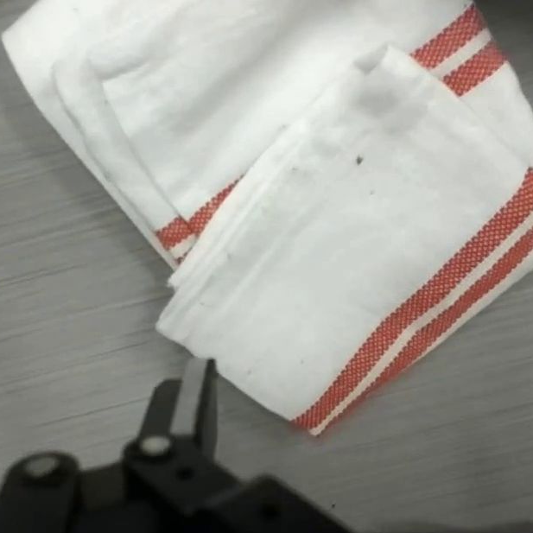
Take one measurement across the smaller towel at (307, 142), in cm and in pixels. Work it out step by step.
Physical size ≈ 15.1 cm
Edges: (144, 236), (490, 38)
Size in the image = √((490 − 144)² + (236 − 38)²) = 399 px
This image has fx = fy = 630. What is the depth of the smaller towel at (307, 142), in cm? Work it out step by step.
Distance from the camera = focal length × physical size / size in the image = 630 × 15.1 / 399 = 23.8 cm
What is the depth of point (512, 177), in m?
0.239
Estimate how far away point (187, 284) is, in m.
0.254
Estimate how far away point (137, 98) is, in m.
0.235
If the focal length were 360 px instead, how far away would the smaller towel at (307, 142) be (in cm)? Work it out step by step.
Distance from the camera = focal length × physical size / size in the image = 360 × 15.1 / 399 = 13.6 cm
